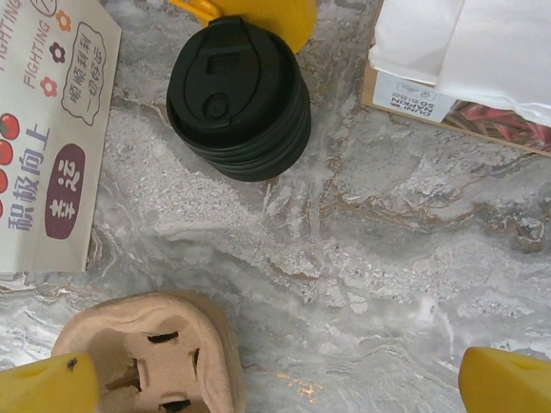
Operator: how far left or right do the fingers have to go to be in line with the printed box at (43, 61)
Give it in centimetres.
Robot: It comes to 15.1 cm left.
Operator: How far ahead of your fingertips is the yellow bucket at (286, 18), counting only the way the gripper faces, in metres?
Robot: 0.220 m more.
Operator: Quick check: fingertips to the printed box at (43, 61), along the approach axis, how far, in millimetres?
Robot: The printed box at (43, 61) is 195 mm ahead.
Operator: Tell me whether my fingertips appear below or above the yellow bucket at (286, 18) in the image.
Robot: In the image, the fingertips are below the yellow bucket at (286, 18).
